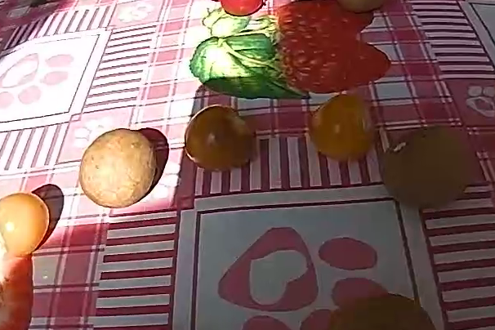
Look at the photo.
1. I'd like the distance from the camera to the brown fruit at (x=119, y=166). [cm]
Roughly 14.7 centimeters.
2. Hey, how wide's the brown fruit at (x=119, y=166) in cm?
Around 2.6 centimeters across.
